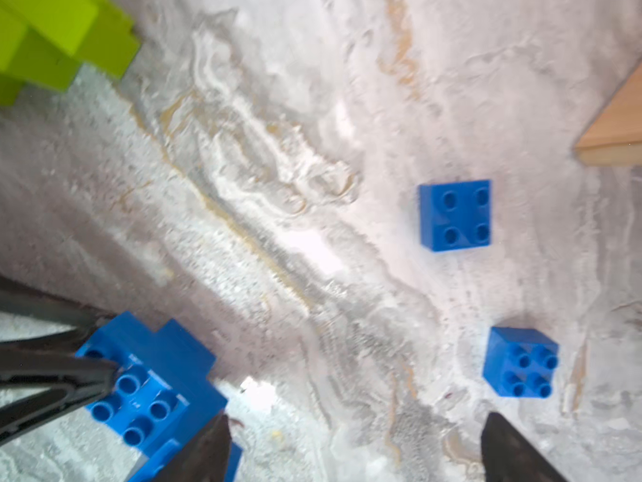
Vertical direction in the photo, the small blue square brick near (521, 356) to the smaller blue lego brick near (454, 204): up.
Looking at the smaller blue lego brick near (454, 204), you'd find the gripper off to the left in this shot.
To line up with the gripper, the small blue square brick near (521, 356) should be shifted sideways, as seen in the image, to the left.
